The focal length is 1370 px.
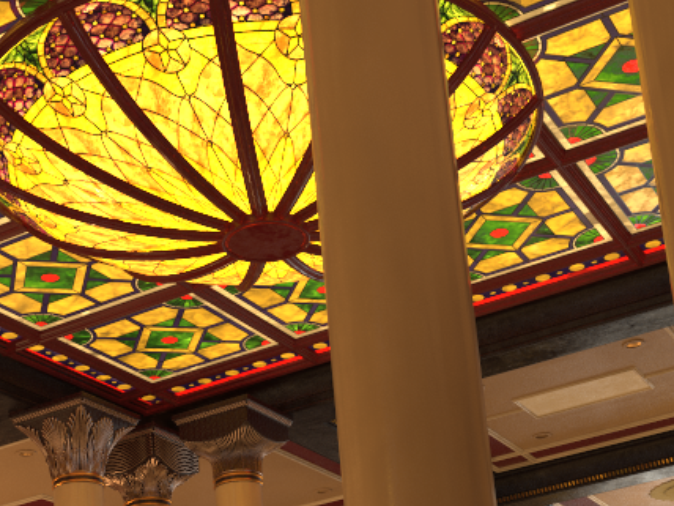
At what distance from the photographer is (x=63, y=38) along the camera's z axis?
643 centimetres

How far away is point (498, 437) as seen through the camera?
12383 mm

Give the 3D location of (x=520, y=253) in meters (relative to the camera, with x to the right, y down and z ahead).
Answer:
(1.18, 0.00, 9.06)

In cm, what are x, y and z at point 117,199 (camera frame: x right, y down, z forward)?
(-109, -24, 706)

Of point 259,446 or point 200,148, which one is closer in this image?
point 200,148

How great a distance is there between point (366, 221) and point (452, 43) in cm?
351

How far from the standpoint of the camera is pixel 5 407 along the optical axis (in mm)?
9854

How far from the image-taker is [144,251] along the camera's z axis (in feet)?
24.7

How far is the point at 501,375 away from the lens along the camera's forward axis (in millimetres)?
11051

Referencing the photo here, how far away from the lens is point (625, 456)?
12.9 metres

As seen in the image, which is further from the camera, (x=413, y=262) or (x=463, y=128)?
(x=463, y=128)

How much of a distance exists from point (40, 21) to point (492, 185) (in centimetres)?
261

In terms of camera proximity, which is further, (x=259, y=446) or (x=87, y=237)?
(x=259, y=446)

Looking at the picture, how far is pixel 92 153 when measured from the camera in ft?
22.4

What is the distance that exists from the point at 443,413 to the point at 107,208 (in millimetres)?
4374

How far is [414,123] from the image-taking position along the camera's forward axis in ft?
11.1

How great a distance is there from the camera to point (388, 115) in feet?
11.1

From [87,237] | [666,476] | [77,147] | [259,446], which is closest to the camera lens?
[77,147]

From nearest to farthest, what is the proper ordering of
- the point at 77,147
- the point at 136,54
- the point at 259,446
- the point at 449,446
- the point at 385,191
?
the point at 449,446 → the point at 385,191 → the point at 136,54 → the point at 77,147 → the point at 259,446

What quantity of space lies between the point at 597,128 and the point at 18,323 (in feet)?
13.1

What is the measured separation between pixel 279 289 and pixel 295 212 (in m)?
2.14

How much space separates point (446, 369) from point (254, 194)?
389cm

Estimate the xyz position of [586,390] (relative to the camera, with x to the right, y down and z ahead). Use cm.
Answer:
(211, 113, 1152)
